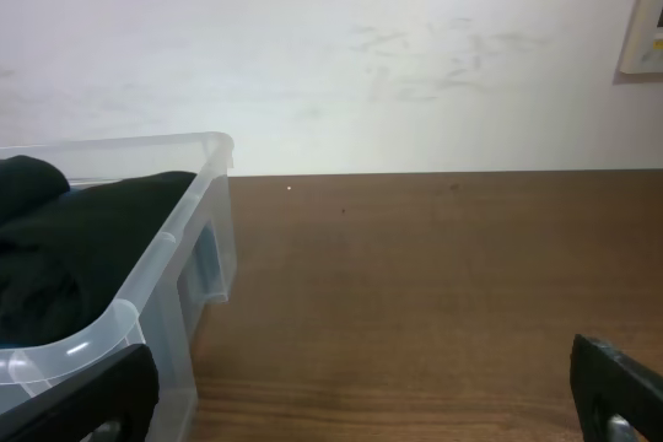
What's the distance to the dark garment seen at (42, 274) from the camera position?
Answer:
7.6 in.
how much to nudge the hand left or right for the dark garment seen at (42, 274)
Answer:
Left: 5.9 in.
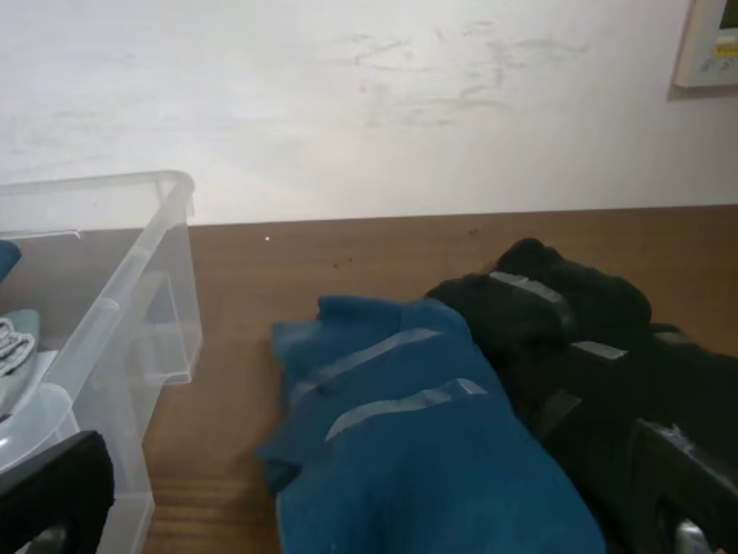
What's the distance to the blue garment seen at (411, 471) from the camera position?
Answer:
7.8 in.
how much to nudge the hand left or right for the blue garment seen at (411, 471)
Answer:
Right: 1.0 in.
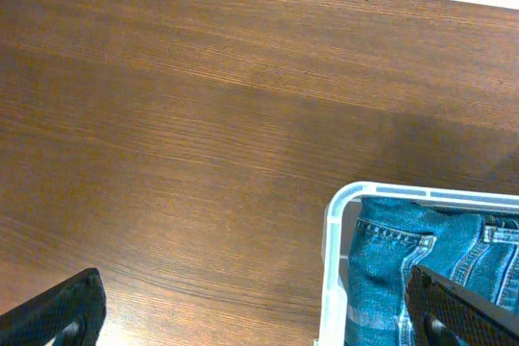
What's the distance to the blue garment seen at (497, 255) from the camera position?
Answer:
10.3 in.
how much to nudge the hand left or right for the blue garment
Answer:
Right: 8.0 in.
